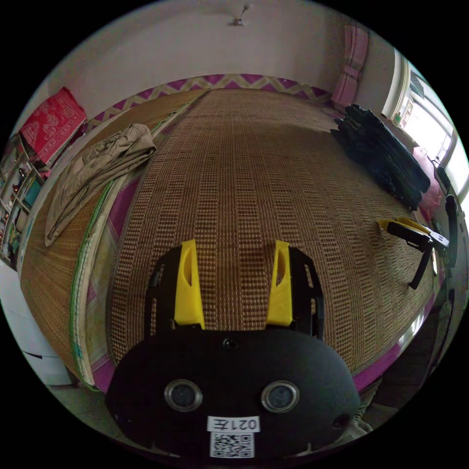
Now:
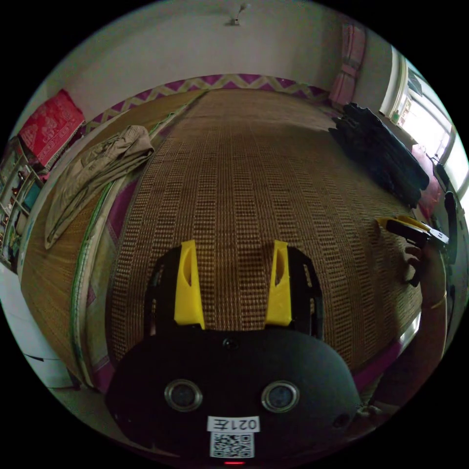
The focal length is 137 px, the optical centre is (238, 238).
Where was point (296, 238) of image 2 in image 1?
[297, 238]
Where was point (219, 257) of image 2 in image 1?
[220, 256]
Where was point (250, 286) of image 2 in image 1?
[251, 285]
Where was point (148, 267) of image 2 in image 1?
[149, 266]
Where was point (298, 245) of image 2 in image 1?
[300, 245]
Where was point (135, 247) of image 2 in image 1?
[136, 246]
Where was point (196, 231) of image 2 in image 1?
[197, 230]
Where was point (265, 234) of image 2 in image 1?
[267, 234]
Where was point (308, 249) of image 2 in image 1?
[309, 249]
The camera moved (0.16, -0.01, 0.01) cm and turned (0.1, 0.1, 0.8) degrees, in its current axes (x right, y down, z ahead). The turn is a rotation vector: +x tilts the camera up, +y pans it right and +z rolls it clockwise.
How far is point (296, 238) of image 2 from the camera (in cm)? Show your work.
In image 1: (297, 238)
Lens distortion: small
With the camera's turn undone = (297, 238) rotated by (-0.1, -0.1, -0.8) degrees = (297, 237)
Disparity in x = 297 - 296 = 1 px, too small to triangulate
Estimated depth ≈ 14.0 cm
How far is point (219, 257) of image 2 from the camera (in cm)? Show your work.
In image 1: (220, 256)
Lens distortion: small
With the camera's turn undone = (220, 256) rotated by (-0.1, -0.1, -0.8) degrees = (220, 256)
Disparity in x = 220 - 219 = 1 px, too small to triangulate
Estimated depth ≈ 12.7 cm
